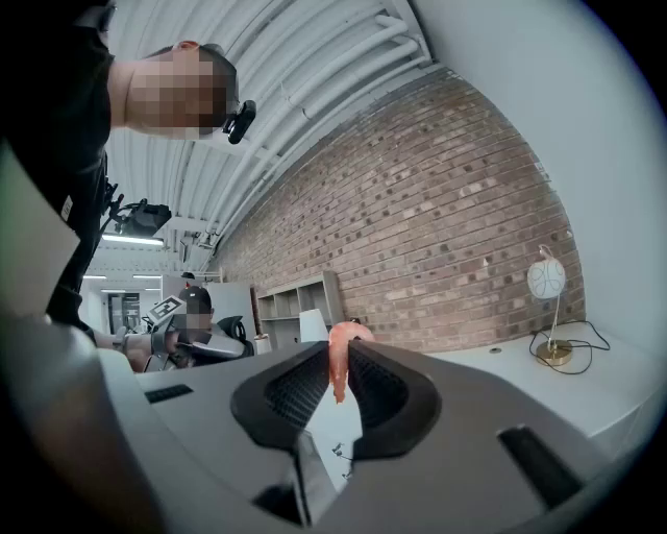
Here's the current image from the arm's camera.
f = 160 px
> Identify the one closer to the camera: the shrimp at (346, 337) or pixel (467, 261).
the shrimp at (346, 337)
> What's the camera's distance to pixel (314, 229) (inches)?
48.2 inches
> How far from the camera would you say pixel (349, 161) is (inches)?
41.1 inches
> What's the range from the camera to pixel (323, 181) (inches)?
46.8 inches
> Which lies at a shorter distance from the camera: pixel (278, 333) or pixel (406, 287)?
pixel (406, 287)
